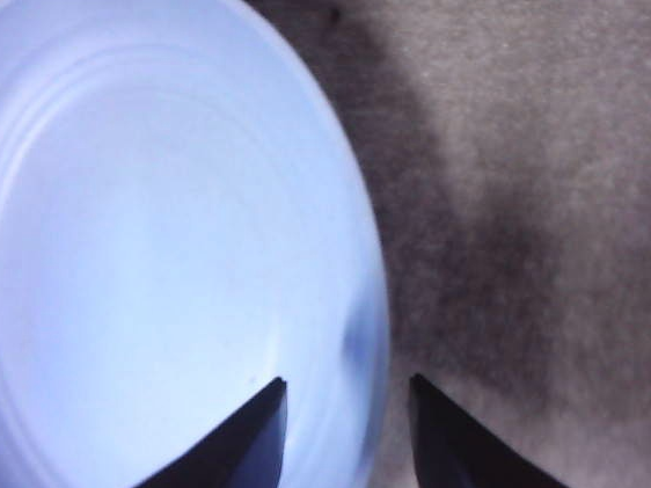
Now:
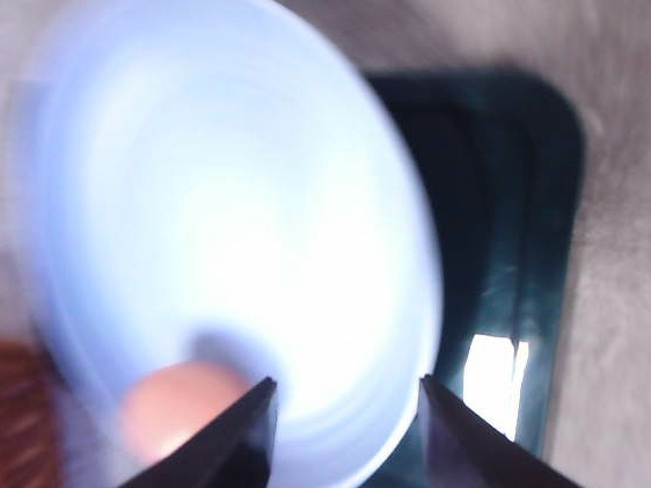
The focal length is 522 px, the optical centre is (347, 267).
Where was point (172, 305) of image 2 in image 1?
out of view
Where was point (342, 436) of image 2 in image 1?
out of view
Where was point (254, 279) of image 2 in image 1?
out of view
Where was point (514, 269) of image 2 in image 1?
out of view
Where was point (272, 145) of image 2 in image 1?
out of view
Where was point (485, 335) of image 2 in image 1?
out of view
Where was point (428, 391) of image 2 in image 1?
on the gripper
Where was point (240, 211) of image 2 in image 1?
out of view
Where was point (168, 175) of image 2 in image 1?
out of view
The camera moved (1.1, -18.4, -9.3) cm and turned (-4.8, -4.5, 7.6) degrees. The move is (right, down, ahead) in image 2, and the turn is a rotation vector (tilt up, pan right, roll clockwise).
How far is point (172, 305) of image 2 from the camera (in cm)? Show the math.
Match in image 1: out of view, so can't triangulate
Estimated depth ~ 23.7 cm
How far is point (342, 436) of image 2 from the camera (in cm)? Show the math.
Match in image 1: out of view, so can't triangulate
Estimated depth ~ 19.4 cm
